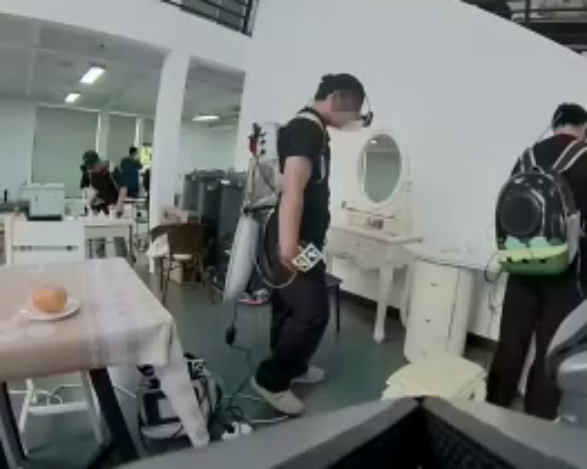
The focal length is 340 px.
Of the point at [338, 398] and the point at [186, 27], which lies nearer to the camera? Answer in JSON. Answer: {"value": "point at [338, 398]"}
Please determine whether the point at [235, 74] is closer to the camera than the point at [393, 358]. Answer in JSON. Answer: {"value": false}
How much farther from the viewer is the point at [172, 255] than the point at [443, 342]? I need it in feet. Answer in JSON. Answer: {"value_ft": 3.3}
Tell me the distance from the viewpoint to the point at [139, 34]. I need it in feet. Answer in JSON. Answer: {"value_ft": 11.0}
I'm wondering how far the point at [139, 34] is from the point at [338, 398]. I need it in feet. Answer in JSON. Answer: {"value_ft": 12.7}
